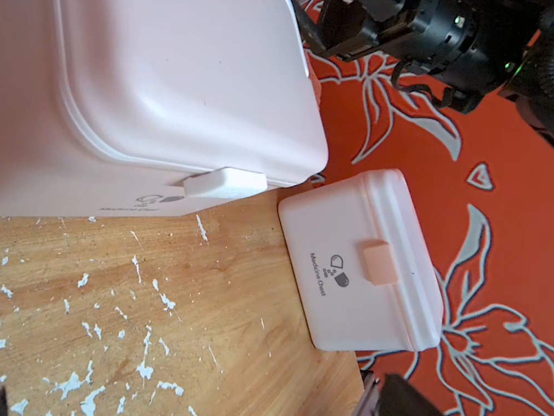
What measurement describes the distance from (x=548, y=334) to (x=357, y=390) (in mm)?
290

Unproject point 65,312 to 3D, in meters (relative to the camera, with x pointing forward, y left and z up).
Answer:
(0.224, 0.139, -0.066)

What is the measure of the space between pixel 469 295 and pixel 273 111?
0.620m

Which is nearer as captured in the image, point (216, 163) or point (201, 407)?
point (216, 163)

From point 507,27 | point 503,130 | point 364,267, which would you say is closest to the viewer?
point 507,27

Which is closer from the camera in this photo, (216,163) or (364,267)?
(216,163)

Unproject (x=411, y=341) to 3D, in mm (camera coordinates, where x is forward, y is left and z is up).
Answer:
(505, -154, -148)

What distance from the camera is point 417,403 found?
0.092 meters

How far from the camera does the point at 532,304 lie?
2.233 feet

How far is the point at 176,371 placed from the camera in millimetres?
308

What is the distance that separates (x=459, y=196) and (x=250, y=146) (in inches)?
24.08

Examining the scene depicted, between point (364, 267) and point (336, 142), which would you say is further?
point (336, 142)

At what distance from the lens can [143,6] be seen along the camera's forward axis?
0.423 ft

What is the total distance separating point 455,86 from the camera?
33.1cm

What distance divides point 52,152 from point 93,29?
0.158 ft

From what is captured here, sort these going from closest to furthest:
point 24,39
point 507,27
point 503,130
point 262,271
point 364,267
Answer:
1. point 24,39
2. point 507,27
3. point 262,271
4. point 364,267
5. point 503,130

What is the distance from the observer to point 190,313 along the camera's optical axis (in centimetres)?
33.9

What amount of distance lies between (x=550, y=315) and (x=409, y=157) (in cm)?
29.6

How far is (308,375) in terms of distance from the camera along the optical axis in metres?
0.525

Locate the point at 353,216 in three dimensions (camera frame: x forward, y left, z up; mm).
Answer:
(513, -92, -8)

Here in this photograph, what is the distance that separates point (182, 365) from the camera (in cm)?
31.6

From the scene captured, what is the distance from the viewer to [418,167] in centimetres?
73.1

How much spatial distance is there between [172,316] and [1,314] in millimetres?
149
